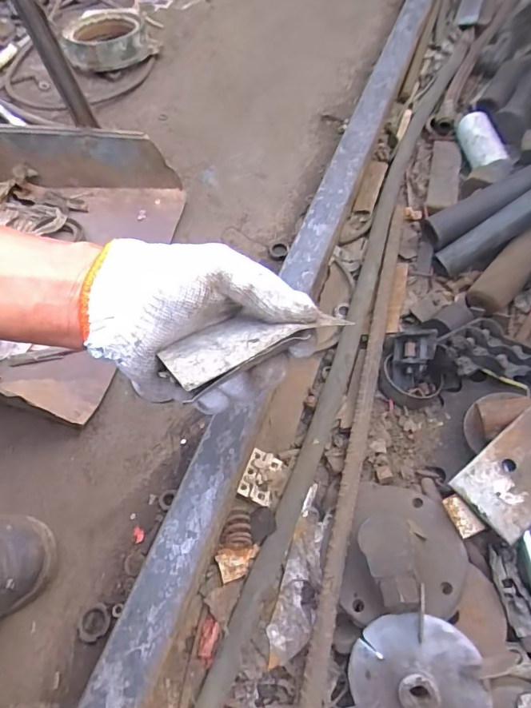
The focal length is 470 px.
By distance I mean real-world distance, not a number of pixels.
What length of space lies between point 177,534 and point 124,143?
0.492 m

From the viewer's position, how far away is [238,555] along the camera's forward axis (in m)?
0.393

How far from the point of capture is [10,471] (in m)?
0.471

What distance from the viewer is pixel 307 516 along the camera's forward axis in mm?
417

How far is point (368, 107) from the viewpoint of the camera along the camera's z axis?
58.0 centimetres

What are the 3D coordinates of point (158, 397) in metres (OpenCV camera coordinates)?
(-0.113, 0.046, 0.500)

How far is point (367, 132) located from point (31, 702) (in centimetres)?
64.6

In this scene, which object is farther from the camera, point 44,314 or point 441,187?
point 441,187

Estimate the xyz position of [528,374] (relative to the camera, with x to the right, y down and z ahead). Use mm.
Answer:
(241, 19, 432)

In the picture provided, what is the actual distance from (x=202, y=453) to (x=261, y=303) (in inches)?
6.15

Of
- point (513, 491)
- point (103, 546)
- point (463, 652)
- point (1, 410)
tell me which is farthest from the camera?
point (1, 410)

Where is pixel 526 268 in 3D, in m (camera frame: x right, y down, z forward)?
(0.279, -0.091, 0.502)

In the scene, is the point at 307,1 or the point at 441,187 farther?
the point at 307,1

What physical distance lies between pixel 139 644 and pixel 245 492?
0.136 meters

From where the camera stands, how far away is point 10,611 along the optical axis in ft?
1.316

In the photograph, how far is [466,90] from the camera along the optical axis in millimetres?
690

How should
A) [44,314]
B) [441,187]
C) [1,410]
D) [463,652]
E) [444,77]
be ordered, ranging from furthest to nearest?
[444,77], [441,187], [1,410], [463,652], [44,314]

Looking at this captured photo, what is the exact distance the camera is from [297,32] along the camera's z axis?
0.836m

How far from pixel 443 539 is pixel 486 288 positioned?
10.70 inches

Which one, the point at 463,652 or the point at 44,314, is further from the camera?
the point at 463,652

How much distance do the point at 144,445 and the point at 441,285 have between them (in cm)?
37.0

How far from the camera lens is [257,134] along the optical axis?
2.314ft

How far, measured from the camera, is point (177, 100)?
799mm
